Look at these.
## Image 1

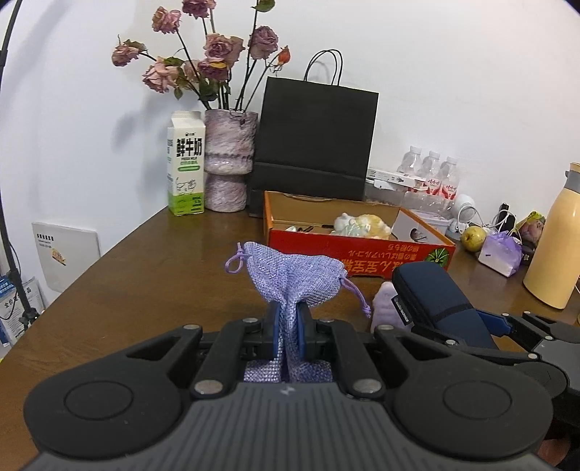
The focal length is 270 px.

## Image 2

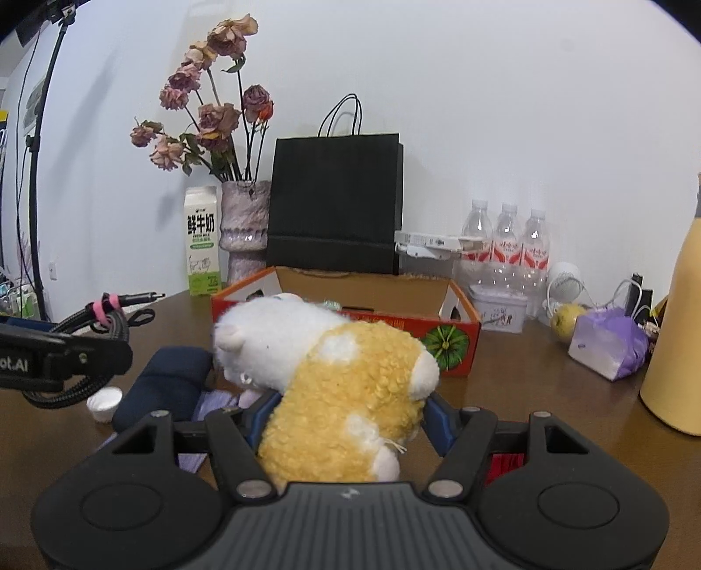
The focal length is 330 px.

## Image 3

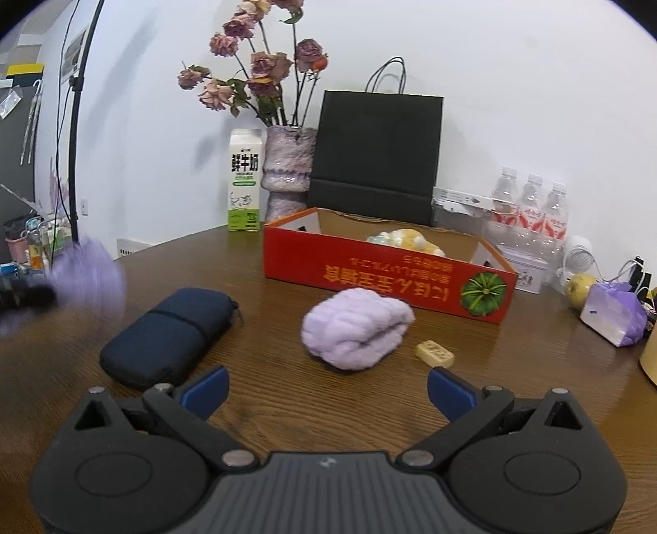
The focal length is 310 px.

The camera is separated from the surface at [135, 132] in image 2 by 52.8 centimetres.
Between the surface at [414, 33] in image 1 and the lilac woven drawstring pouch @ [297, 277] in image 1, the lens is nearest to the lilac woven drawstring pouch @ [297, 277] in image 1.
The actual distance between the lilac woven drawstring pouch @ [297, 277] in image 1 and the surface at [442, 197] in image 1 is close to 65.8 centimetres.
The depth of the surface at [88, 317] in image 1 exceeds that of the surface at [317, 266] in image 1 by 6.3 centimetres.
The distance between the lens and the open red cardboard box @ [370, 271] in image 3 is 36.3 centimetres.
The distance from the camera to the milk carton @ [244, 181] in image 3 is 61.1 centimetres.
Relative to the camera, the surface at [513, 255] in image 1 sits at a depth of 46.5 centimetres.
